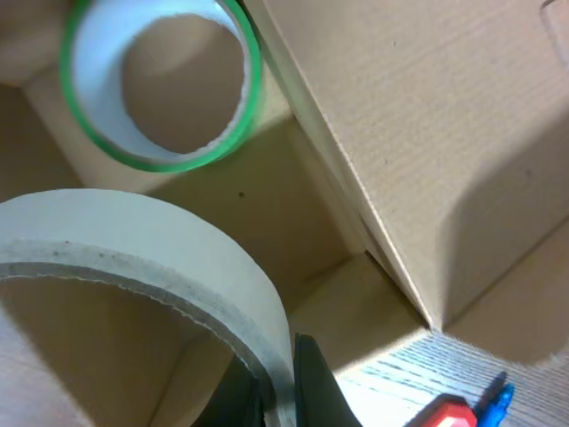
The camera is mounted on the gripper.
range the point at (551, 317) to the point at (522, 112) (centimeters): 8.1
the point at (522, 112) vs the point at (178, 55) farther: point at (178, 55)
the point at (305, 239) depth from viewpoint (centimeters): 23.7
